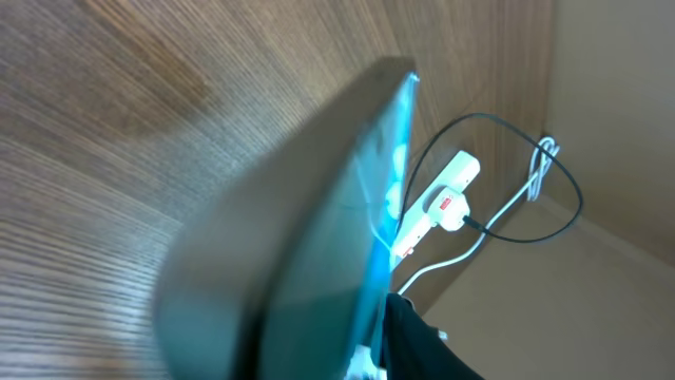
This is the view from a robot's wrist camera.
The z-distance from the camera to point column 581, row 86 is 50.6 cm.
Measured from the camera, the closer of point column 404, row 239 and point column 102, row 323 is point column 102, row 323.
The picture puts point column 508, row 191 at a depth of 71.2 cm.
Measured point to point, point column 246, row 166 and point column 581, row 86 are 51.3 cm apart.
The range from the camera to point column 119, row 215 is 23.2 cm.
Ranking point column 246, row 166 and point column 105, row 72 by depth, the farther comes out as point column 246, row 166.
